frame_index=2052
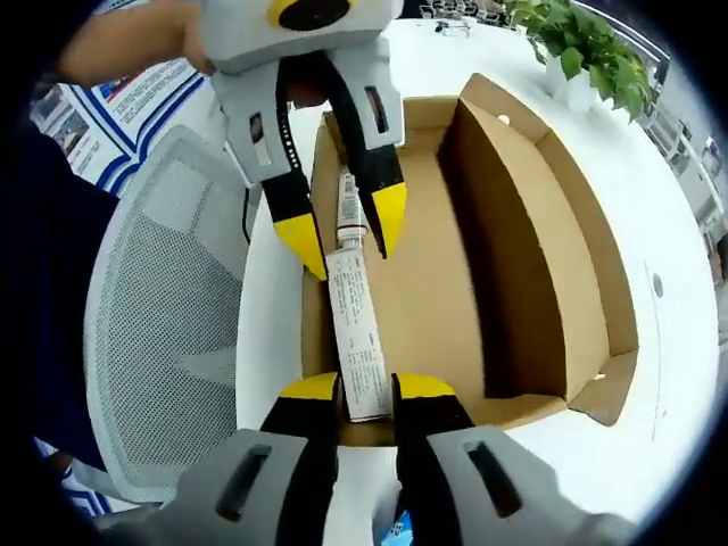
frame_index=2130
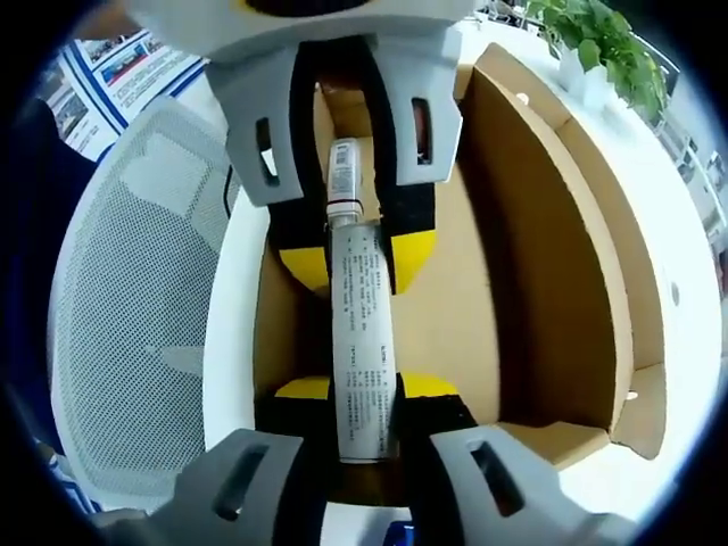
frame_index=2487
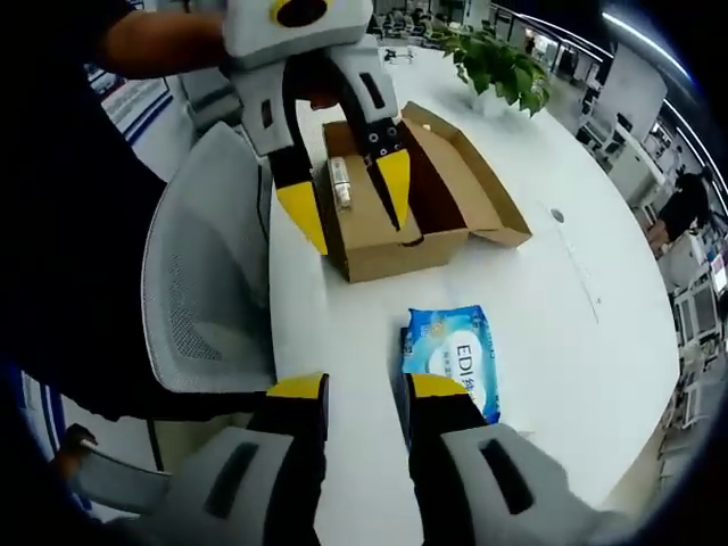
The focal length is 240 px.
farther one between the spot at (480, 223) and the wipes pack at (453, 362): the spot at (480, 223)
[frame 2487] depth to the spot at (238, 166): 38.2cm
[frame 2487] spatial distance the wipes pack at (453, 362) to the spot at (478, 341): 4.3cm
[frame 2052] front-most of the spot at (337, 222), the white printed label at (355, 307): the white printed label at (355, 307)
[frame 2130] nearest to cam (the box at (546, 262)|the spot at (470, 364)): the box at (546, 262)
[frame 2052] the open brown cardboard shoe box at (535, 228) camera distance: 12.8cm
